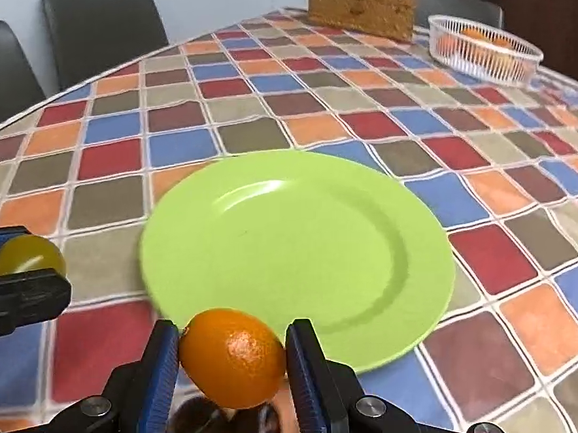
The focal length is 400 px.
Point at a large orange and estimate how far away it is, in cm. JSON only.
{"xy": [231, 354], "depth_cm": 11.1}
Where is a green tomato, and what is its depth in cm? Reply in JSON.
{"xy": [21, 254], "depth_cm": 13.8}
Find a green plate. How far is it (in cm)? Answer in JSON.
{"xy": [278, 236], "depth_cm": 29.7}
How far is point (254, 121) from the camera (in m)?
0.450
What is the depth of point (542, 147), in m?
0.429
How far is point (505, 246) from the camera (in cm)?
28.8
